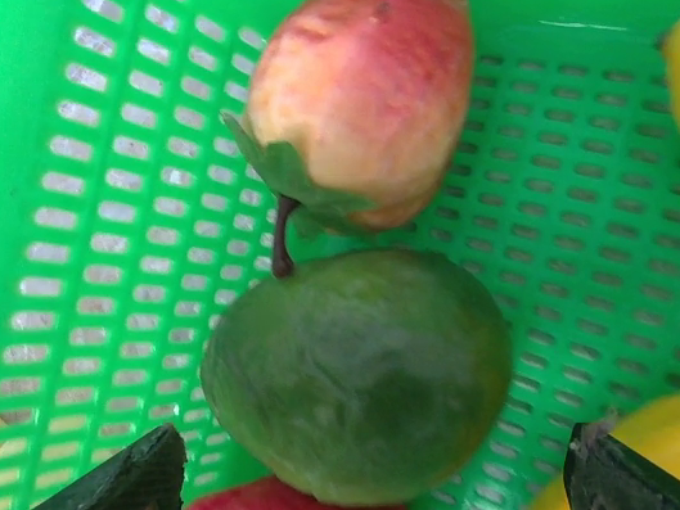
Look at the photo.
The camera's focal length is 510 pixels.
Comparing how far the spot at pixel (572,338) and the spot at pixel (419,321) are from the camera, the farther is the spot at pixel (572,338).
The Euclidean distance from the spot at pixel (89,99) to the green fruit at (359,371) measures 0.078 m.
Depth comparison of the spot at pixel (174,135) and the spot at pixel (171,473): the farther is the spot at pixel (174,135).
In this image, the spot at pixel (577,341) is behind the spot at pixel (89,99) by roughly 0.025 m.
